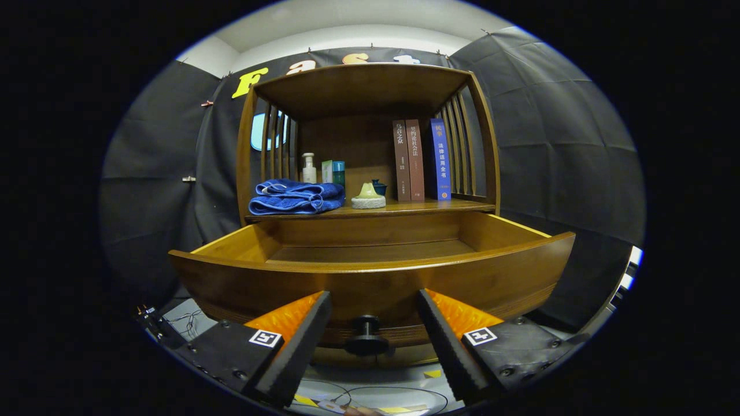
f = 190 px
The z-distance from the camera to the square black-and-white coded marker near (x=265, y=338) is 5.6 cm.
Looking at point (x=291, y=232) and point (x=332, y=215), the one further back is point (x=291, y=232).
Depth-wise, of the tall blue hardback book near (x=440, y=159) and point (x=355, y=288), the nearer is point (x=355, y=288).
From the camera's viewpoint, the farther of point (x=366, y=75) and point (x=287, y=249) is point (x=287, y=249).
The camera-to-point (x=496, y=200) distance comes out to 32.7 cm.
